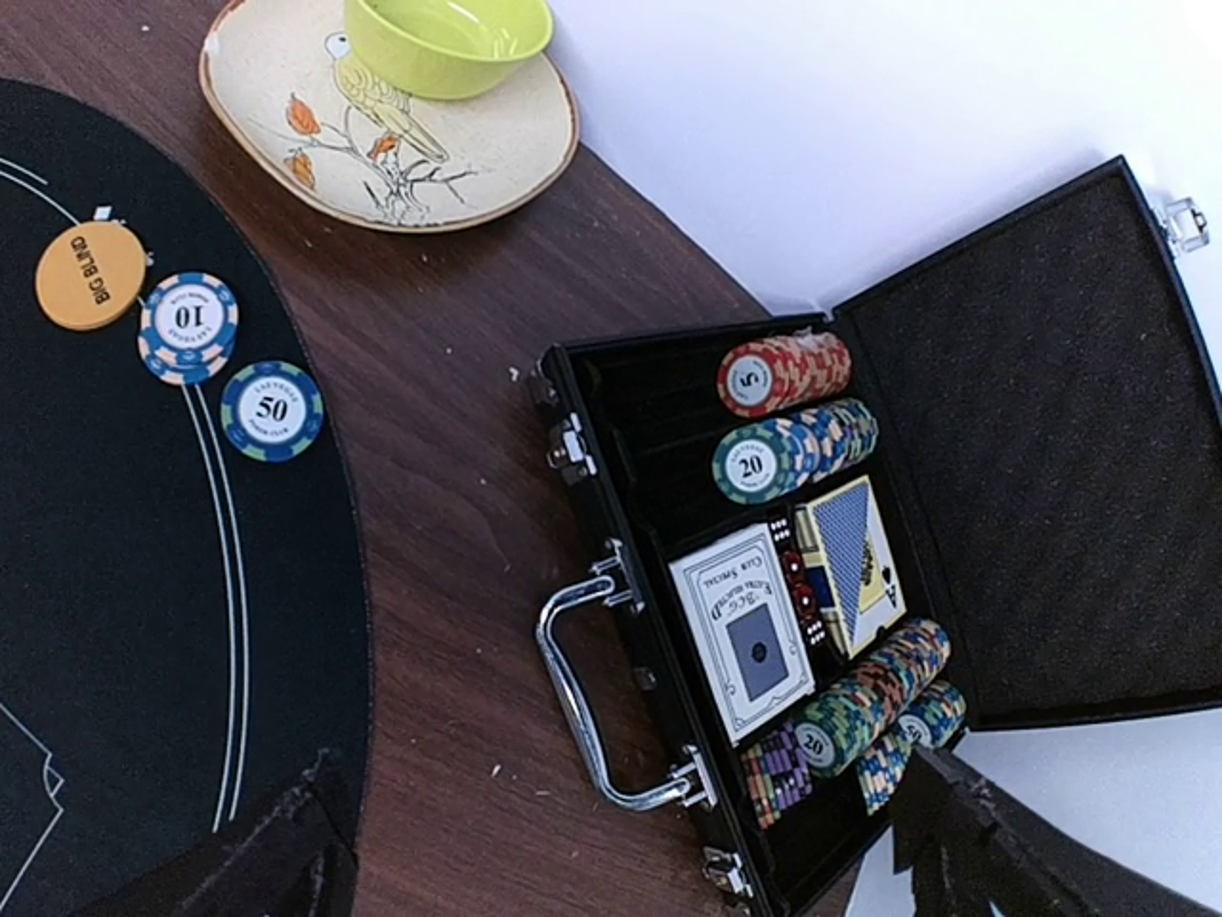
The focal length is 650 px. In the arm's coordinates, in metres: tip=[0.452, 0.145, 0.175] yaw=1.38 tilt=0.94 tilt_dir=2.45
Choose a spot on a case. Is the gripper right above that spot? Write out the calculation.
Case: pixel (1033, 373)
Spot straight below the gripper: (397, 735)
Error right in the image ≈ 0.280 m
Error up in the image ≈ 0.166 m
Image right, in the arm's axes = (cos(yaw), sin(yaw)) = (cos(1.38), sin(1.38)) = (0.190, 0.982)
Image up, in the arm's axes = (-sin(yaw), cos(yaw)) = (-0.982, 0.190)
Move = error right × image right + error up × image up = 0.280 × (0.190, 0.982) + 0.166 × (-0.982, 0.190) = (-0.110, 0.307) m
Target = tip + move = (0.452, 0.145) + (-0.110, 0.307) = (0.342, 0.452) m
Length of the move = √((-0.110)² + 0.307²) = 0.326 m
Lined up (within 0.02 m)? 0.326 ≥ 0.02, so no
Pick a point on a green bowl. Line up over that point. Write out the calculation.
Green bowl: pixel (461, 56)
Spot straight below the gripper: (397, 735)
Error right in the image ≈ -0.027 m, after correcting for the viewing angle (in raw pixels, the point is right of the landing spot)
Error up in the image ≈ 0.275 m
Image right, in the arm's axes = (cos(yaw), sin(yaw)) = (cos(1.38), sin(1.38)) = (0.190, 0.982)
Image up, in the arm's axes = (-sin(yaw), cos(yaw)) = (-0.982, 0.190)
Move = error right × image right + error up × image up = -0.027 × (0.190, 0.982) + 0.275 × (-0.982, 0.190) = (-0.275, 0.026) m
Target = tip + move = (0.452, 0.145) + (-0.275, 0.026) = (0.177, 0.171) m
Length of the move = √((-0.275)² + 0.026²) = 0.276 m
Lined up before the move (within 0.02 m)? 0.276 ≥ 0.02, so no
